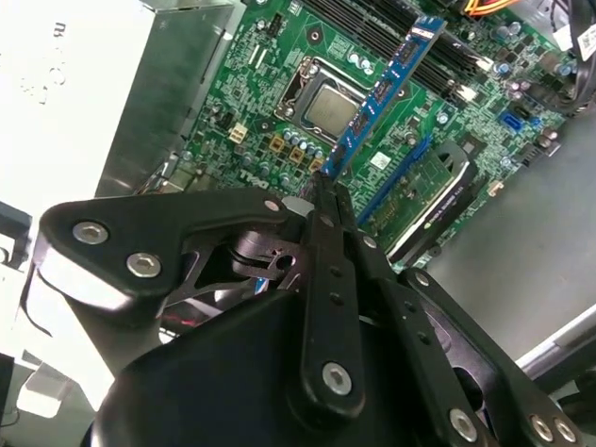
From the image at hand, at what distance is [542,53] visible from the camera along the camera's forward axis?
0.257 metres

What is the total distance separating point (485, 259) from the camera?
0.964 ft

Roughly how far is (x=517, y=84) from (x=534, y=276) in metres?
0.135

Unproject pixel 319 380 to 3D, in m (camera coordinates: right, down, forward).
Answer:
(0.004, 0.027, 0.065)

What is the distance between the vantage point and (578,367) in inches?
7.49

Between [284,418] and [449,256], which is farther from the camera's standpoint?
[449,256]

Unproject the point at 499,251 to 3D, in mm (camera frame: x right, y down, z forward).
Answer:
(155, 21, 285)

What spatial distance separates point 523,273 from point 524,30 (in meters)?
0.166

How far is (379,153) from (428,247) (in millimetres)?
101

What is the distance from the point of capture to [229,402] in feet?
0.201

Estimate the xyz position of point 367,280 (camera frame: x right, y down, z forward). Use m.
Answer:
(0.020, 0.017, 0.110)

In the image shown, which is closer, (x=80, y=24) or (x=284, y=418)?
(x=284, y=418)

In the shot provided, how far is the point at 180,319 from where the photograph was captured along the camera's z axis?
0.202 m

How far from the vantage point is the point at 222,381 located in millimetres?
64

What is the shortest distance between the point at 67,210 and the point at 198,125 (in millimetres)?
235

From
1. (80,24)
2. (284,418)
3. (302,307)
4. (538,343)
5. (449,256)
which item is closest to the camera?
(284,418)

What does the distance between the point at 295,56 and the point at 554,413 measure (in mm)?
252

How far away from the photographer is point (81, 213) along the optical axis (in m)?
0.078

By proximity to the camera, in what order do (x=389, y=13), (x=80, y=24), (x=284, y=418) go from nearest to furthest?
(x=284, y=418), (x=80, y=24), (x=389, y=13)

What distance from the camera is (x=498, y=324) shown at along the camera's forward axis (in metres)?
0.245

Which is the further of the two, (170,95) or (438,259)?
(438,259)

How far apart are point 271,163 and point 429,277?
20.6 centimetres

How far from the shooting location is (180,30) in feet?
0.554
